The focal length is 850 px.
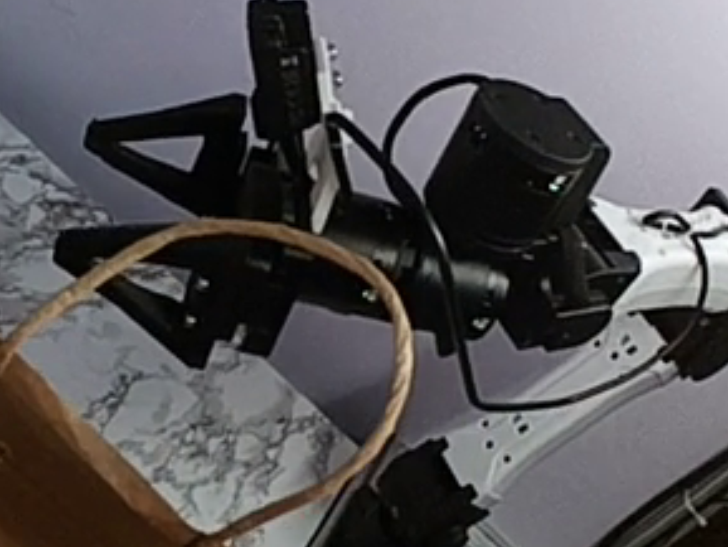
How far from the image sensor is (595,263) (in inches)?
17.06

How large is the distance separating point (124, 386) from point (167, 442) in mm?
62

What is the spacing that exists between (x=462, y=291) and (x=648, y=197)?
0.472 meters

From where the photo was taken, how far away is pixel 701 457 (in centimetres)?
84.7

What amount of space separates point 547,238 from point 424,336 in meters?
0.511

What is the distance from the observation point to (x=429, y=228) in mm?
376

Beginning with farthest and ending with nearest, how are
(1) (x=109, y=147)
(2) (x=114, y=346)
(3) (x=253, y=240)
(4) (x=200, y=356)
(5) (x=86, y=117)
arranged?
1. (5) (x=86, y=117)
2. (2) (x=114, y=346)
3. (1) (x=109, y=147)
4. (4) (x=200, y=356)
5. (3) (x=253, y=240)

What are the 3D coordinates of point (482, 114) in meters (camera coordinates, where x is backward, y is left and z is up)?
(-0.349, -0.050, 0.065)

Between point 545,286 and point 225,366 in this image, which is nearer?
point 545,286

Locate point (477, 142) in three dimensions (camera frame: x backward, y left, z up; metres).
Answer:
(-0.353, -0.048, 0.055)

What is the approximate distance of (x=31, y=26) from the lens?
92.0 cm

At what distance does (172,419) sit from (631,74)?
1.723 ft

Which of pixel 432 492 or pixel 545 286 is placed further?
pixel 432 492

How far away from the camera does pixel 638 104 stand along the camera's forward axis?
2.532 feet

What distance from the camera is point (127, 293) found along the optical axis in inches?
13.39

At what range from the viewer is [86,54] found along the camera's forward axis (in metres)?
0.911

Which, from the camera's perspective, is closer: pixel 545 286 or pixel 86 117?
pixel 545 286

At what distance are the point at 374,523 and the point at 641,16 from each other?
51.8cm

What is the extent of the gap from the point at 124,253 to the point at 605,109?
1.927 feet

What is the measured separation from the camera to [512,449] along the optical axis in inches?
25.62

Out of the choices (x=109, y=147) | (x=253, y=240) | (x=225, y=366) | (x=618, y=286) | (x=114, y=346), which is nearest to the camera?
(x=253, y=240)

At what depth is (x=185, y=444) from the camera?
706 millimetres

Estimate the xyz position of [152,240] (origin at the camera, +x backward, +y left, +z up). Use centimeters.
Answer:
(-31.4, 8.0, 1.3)
